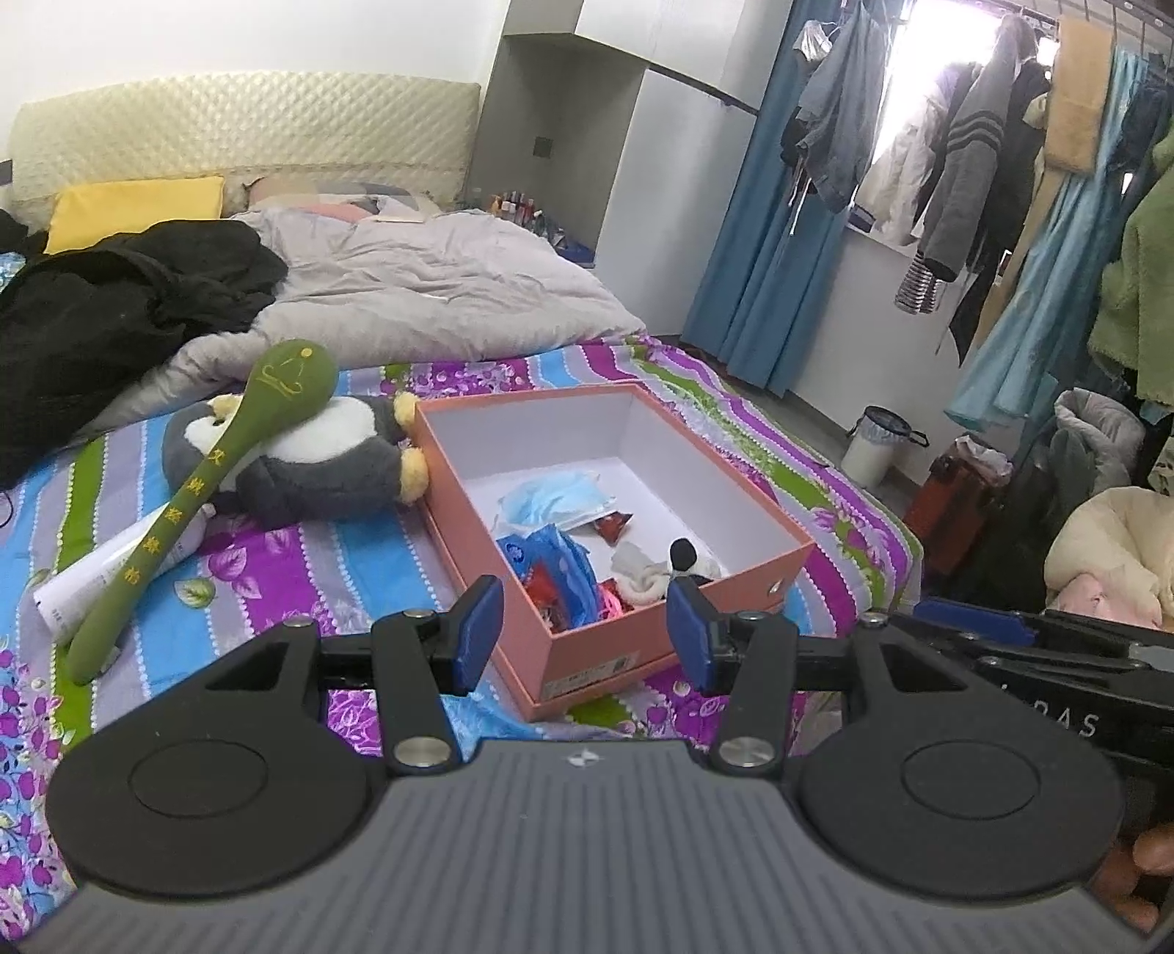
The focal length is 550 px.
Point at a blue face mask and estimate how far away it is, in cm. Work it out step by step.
Position in the image: (558, 498)
Edge pixels: (498, 507), (609, 495)
Span in the image = sqrt((609 - 498)^2 + (507 - 495)^2) = 112 px
Physical span: about 13.3 cm
Depth = focal length * physical span / span in the image = 550 * 13.3 / 112 = 65.3 cm
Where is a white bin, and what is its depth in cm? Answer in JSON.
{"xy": [878, 445], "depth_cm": 204.2}
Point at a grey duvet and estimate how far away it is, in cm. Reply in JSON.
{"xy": [440, 285], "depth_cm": 104.9}
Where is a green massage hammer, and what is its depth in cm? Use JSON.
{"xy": [199, 498], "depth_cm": 43.2}
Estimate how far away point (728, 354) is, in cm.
257.9
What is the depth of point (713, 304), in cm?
259.6
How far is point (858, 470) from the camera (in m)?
2.13
